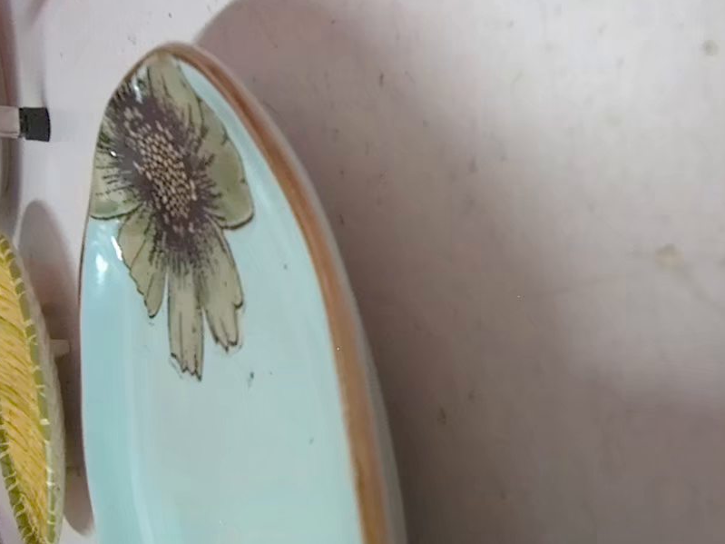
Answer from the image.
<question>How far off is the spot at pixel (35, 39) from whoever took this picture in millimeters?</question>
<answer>around 322 millimetres</answer>
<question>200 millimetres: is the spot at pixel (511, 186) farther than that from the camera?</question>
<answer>no</answer>
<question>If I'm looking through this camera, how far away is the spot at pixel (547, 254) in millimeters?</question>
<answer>around 87 millimetres</answer>
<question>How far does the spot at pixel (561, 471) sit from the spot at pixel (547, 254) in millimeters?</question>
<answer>around 31 millimetres</answer>
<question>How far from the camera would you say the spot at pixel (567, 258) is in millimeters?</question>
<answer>around 84 millimetres</answer>
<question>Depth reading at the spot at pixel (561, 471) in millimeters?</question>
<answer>around 91 millimetres</answer>
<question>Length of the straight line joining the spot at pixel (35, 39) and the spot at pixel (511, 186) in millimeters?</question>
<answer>around 314 millimetres</answer>
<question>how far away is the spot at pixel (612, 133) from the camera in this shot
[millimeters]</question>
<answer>around 77 millimetres</answer>
